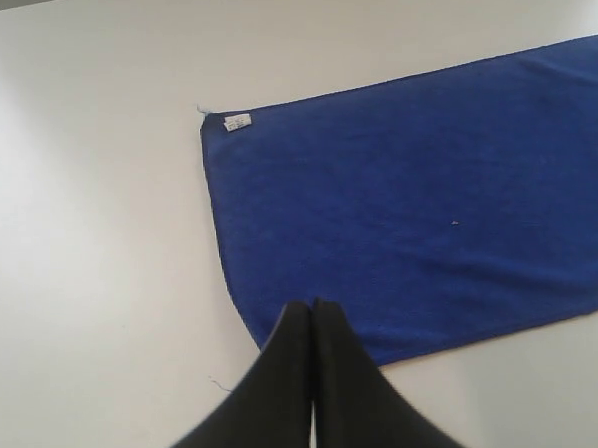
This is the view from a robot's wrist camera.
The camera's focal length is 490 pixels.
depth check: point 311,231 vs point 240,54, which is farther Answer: point 240,54
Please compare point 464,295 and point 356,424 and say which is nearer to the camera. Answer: point 356,424
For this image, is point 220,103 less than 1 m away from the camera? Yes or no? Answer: yes
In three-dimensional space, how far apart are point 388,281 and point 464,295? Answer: 0.058 m
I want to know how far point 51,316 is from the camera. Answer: 0.411 m
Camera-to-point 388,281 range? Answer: 0.393 m
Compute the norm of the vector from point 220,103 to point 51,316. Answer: 0.269 m
